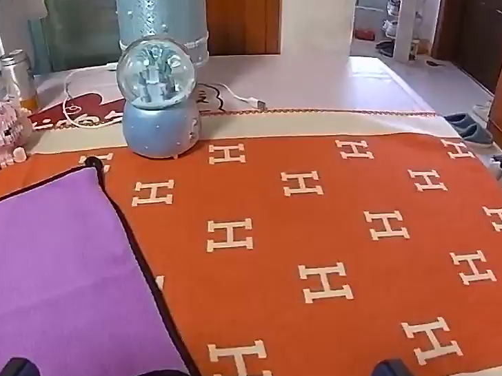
How broad is the blue snow globe near column 155, row 74? (in centimetres)
8.7 centimeters
Tell me the distance from the camera to the blue snow globe near column 155, row 74. (in centimetres)
47.9 centimeters
